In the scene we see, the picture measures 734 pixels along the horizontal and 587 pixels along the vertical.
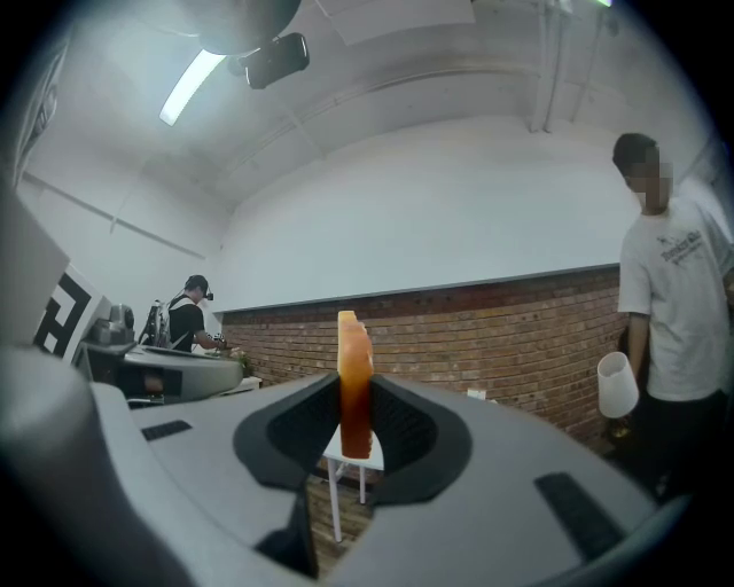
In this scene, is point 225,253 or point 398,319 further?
point 225,253

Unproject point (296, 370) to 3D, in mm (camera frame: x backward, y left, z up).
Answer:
(-1228, 526, -612)

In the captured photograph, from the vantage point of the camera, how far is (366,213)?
117.9 cm

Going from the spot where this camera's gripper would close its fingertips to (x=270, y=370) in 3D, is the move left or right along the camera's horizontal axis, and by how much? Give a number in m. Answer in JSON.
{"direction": "left", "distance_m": 0.810}

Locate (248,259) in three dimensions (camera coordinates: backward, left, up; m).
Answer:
(-1.594, 1.206, 0.337)

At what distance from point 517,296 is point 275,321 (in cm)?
180.4

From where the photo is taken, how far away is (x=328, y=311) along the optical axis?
1260 millimetres

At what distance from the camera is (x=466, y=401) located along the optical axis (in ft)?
0.228

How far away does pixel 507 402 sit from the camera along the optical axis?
699mm

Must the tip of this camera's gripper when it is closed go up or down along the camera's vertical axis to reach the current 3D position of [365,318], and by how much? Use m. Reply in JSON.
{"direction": "down", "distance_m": 0.121}

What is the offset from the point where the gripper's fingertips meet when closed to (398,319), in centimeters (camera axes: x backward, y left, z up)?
(-95.6, -22.0, -11.7)

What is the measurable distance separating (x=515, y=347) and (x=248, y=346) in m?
2.135

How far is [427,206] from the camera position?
103.0cm

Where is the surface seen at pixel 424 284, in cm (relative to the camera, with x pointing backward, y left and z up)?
(-92.1, -33.3, 3.9)

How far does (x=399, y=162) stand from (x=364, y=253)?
2.864 feet

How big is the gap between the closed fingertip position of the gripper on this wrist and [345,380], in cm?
0.7

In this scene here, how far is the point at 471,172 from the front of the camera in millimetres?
975

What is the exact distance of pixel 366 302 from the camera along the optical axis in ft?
3.843

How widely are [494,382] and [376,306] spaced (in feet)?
2.770

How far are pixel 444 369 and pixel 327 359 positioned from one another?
767mm

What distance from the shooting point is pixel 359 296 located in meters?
1.085

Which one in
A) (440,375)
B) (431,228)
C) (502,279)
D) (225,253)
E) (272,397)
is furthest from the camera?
(225,253)

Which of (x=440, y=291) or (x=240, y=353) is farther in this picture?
(x=240, y=353)

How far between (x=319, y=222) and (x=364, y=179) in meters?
0.521

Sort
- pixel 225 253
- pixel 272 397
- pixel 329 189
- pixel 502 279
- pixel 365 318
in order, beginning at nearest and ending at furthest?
pixel 272 397, pixel 502 279, pixel 365 318, pixel 329 189, pixel 225 253

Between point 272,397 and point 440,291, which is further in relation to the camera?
point 440,291

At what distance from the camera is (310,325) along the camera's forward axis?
128.6cm
